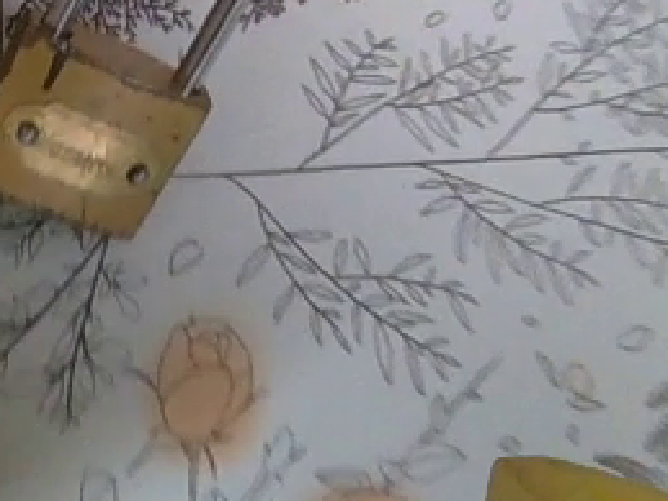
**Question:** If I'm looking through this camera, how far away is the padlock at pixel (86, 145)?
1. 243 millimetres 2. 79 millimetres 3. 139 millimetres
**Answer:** 3.

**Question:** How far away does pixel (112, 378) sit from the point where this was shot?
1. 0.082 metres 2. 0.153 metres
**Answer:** 2.

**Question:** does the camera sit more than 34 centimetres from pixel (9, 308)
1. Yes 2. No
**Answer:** 2.

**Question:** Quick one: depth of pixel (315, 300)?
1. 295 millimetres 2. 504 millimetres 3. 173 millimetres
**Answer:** 3.

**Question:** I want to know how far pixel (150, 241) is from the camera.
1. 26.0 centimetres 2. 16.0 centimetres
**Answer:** 2.

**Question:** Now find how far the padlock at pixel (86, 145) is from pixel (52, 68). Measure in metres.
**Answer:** 0.013 metres.

